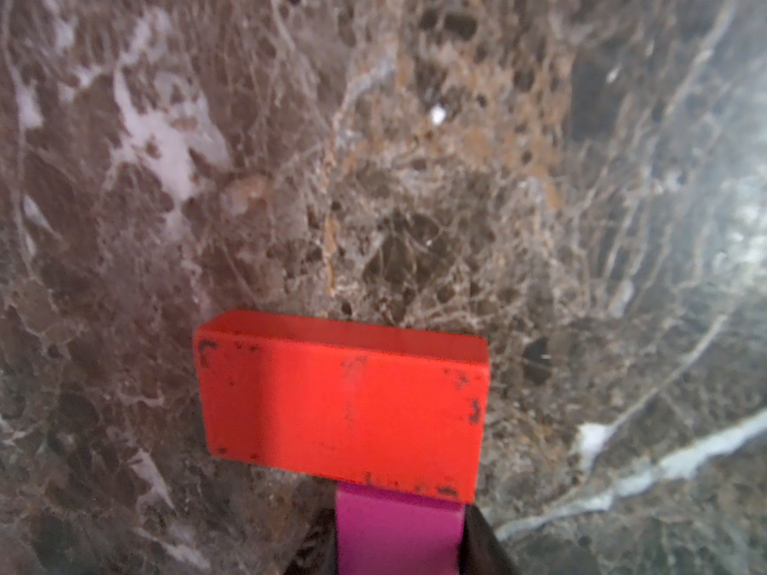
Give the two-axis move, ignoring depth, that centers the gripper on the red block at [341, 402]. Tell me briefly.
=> Approximately 12 millimetres to the left and 39 millimetres up.
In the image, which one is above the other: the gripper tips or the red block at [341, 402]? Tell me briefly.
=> The red block at [341, 402] appears above the gripper tips in the image.
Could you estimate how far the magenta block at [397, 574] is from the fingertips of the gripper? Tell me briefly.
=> I'd put it at 11 millimetres.
